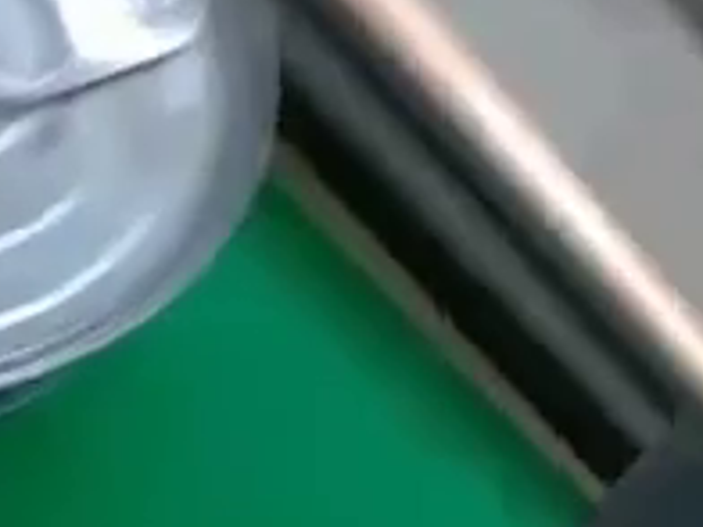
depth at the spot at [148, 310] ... 6 inches
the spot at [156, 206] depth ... 6 inches
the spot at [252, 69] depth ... 7 inches
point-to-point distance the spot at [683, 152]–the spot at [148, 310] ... 53 inches
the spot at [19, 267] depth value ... 6 inches
